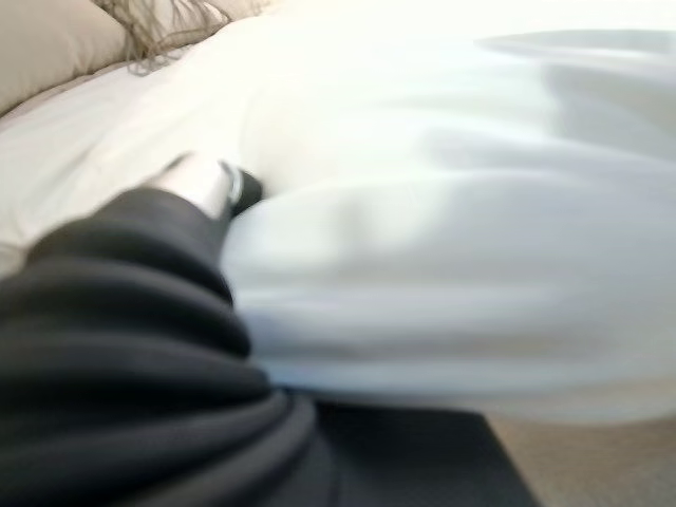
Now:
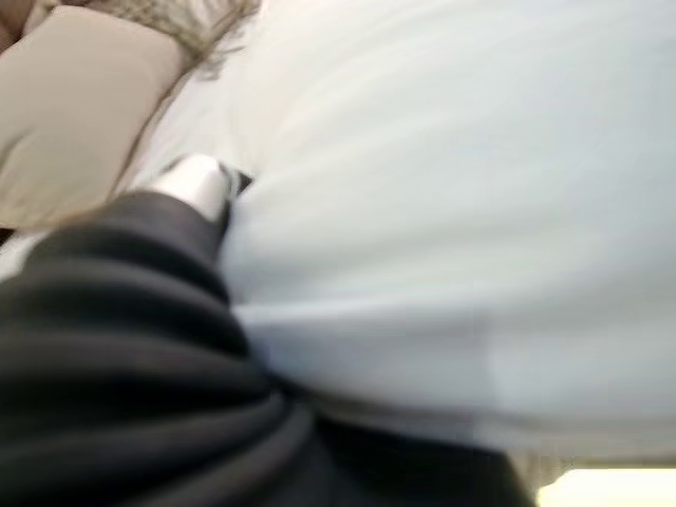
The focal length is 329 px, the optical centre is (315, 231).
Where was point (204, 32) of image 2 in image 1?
[159, 33]
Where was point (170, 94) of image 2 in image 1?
[90, 74]
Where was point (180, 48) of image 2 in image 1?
[127, 37]
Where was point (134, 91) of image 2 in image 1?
[44, 55]
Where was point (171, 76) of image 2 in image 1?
[101, 59]
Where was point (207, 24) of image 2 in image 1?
[167, 28]
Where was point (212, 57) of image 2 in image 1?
[159, 58]
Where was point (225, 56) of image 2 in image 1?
[169, 61]
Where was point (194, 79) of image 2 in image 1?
[126, 70]
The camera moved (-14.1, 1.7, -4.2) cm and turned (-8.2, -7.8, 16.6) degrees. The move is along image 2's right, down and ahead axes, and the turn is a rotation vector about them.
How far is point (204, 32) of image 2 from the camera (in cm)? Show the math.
Match in image 1: (159, 33)
Lens distortion: too large to triangulate
Depth ≈ 94.8 cm
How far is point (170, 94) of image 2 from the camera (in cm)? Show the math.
Match in image 1: (90, 74)
Lens distortion: too large to triangulate
Depth ≈ 84.2 cm
